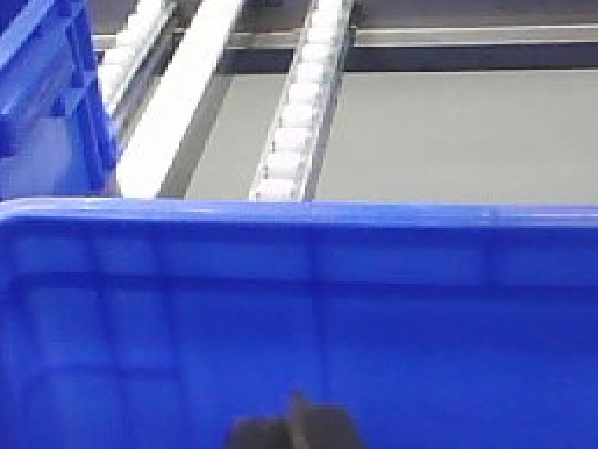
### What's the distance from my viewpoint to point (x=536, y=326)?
45.0 cm.

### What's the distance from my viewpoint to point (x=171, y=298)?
47.2 cm.

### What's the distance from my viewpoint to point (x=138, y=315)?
48.0 cm.

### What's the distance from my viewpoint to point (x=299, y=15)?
106.5 cm.

